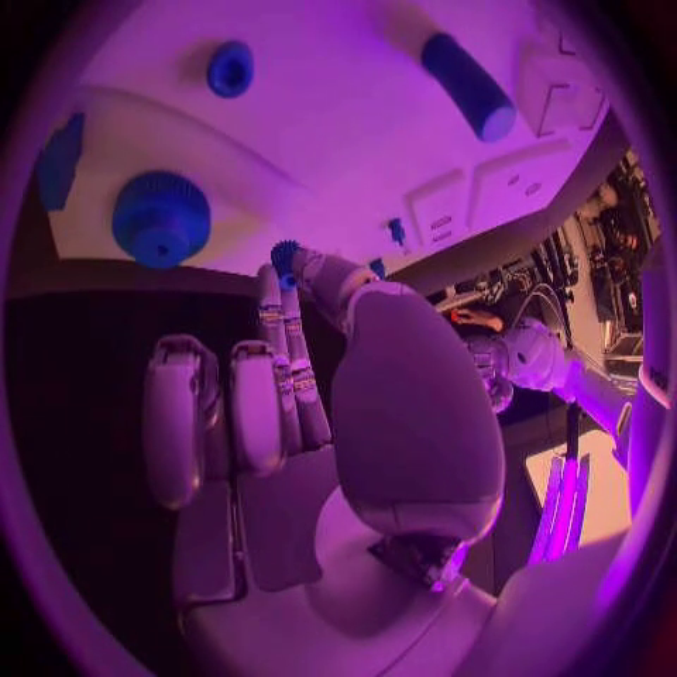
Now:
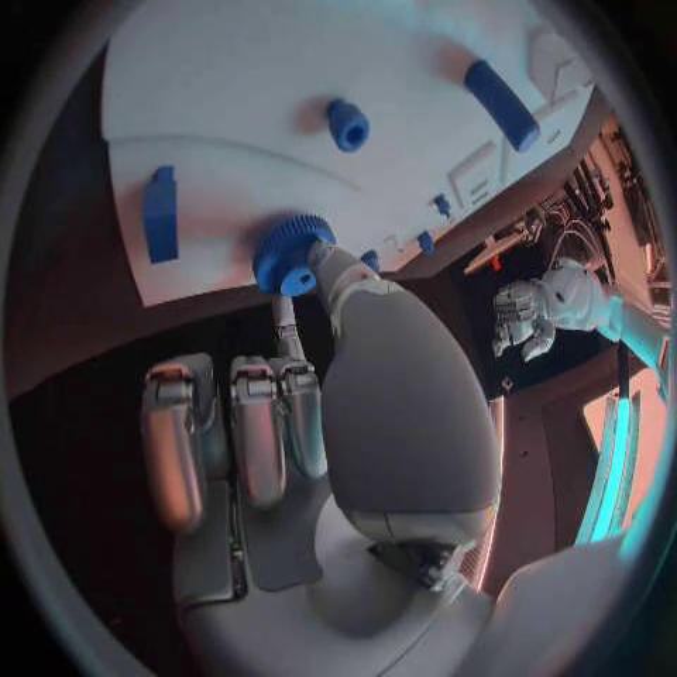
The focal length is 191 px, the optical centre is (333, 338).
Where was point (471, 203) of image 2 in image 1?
[432, 240]
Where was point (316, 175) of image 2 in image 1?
[228, 146]
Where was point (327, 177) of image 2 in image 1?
[243, 152]
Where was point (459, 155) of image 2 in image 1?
[420, 174]
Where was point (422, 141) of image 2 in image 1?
[370, 136]
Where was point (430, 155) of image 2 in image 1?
[383, 161]
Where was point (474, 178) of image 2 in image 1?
[437, 209]
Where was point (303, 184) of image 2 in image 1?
[214, 155]
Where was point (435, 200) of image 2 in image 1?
[388, 223]
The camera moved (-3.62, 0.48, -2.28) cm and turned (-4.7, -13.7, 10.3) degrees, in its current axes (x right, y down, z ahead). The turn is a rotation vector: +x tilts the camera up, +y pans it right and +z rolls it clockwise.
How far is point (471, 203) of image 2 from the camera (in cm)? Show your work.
Match in image 1: (432, 240)
Lens distortion: too large to triangulate
Estimated depth ≈ 19.1 cm
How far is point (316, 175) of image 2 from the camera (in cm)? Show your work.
Match in image 1: (228, 146)
Lens distortion: too large to triangulate
Estimated depth ≈ 9.2 cm
